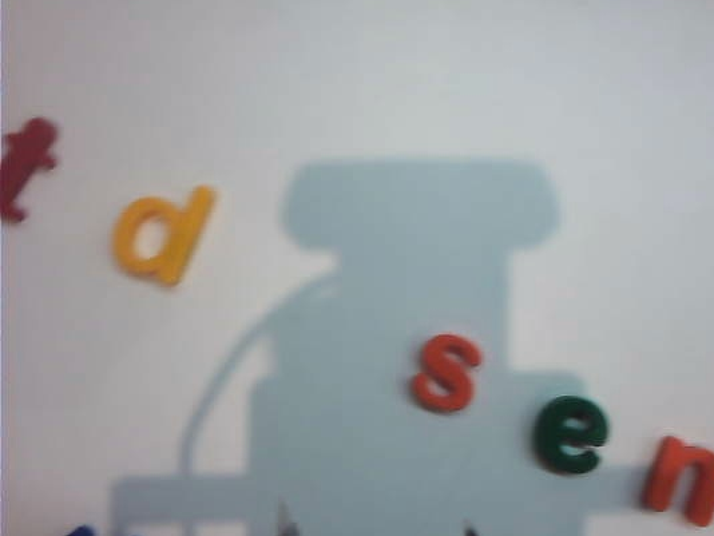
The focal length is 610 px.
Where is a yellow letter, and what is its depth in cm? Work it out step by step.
Location: (185, 222)
Opposite edges: (124, 211), (196, 241)
Apparent span = √((196 - 124)² + (241 - 211)²) = 78 px
Actual span ≈ 2.3 cm
Depth = focal length × actual span / apparent span = 610 × 2.3 / 78 = 18.0 cm
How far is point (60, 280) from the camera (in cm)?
18.9
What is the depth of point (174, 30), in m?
0.192
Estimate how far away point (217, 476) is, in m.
0.190
